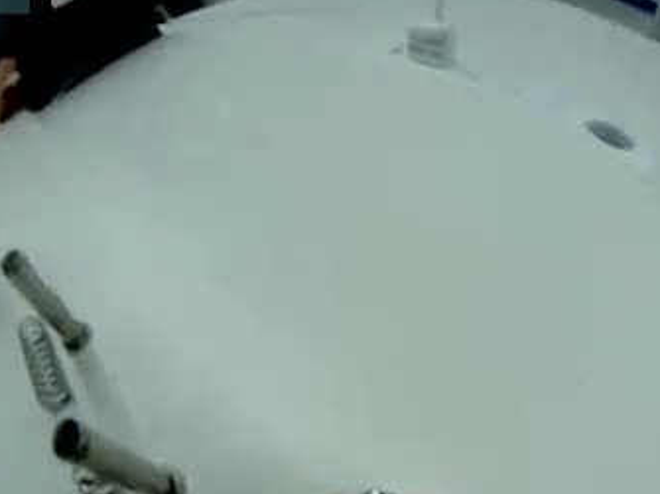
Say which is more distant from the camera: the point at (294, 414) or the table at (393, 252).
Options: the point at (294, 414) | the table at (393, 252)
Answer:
the table at (393, 252)
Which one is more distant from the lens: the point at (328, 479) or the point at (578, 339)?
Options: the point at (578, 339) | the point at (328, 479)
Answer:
the point at (578, 339)
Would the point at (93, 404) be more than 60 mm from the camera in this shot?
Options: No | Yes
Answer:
Yes
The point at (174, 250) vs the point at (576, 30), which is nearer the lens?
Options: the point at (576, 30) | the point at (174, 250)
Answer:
the point at (174, 250)
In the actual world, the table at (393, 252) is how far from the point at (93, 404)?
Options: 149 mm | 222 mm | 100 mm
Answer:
149 mm
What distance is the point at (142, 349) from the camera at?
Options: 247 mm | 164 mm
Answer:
164 mm
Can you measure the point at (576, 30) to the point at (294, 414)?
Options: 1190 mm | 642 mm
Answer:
642 mm
